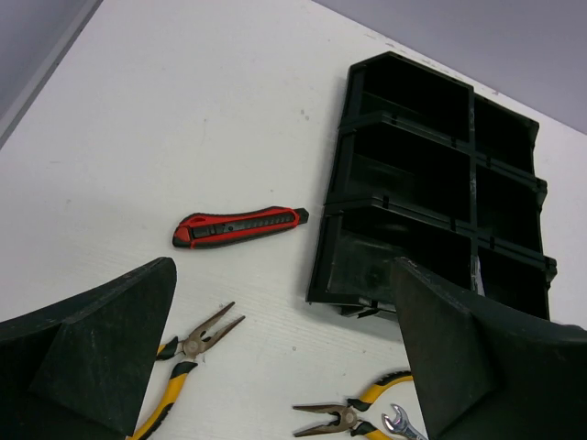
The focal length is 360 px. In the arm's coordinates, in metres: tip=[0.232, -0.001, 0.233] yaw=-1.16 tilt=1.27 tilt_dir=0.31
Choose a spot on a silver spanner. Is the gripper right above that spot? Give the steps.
Silver spanner: pixel (402, 423)
Spot straight below the gripper: (217, 322)
Offset right in the image ≈ 0.211 m
Offset up in the image ≈ -0.105 m
Image right, in the arm's axes = (cos(yaw), sin(yaw)) = (cos(-1.16), sin(-1.16)) = (0.399, -0.917)
Image up, in the arm's axes = (-sin(yaw), cos(yaw)) = (0.917, 0.399)
Move = offset right · image right + offset up · image up = 0.211 · (0.399, -0.917) + (-0.105) · (0.917, 0.399) = (-0.012, -0.235) m
Target = tip + move = (0.232, -0.001) + (-0.012, -0.235) = (0.220, -0.236) m
Distance to move = √((-0.012)² + (-0.235)²) = 0.235 m
Lined up (within 0.02 m)? 0.235 ≥ 0.02, so no
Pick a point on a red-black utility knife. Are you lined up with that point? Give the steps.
Red-black utility knife: pixel (200, 231)
Spot straight below the gripper: (217, 322)
Offset right in the image ≈ -0.027 m
Offset up in the image ≈ 0.091 m
Image right, in the arm's axes = (cos(yaw), sin(yaw)) = (cos(-1.16), sin(-1.16)) = (0.399, -0.917)
Image up, in the arm's axes = (-sin(yaw), cos(yaw)) = (0.917, 0.399)
Move = offset right · image right + offset up · image up = -0.027 · (0.399, -0.917) + 0.091 · (0.917, 0.399) = (0.073, 0.061) m
Target = tip + move = (0.232, -0.001) + (0.073, 0.061) = (0.305, 0.060) m
Distance to move = √(0.073² + 0.061²) = 0.095 m
Lined up (within 0.02 m)? 0.095 ≥ 0.02, so no
